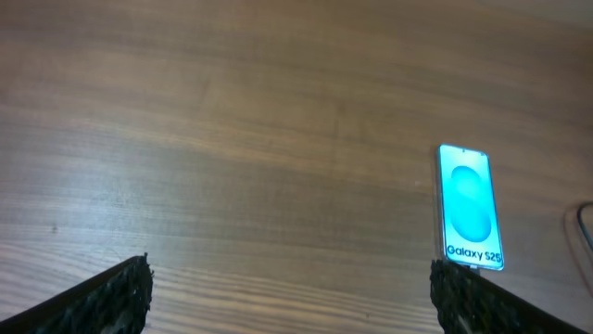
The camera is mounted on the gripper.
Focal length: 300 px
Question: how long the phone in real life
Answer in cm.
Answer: 14.5 centimetres

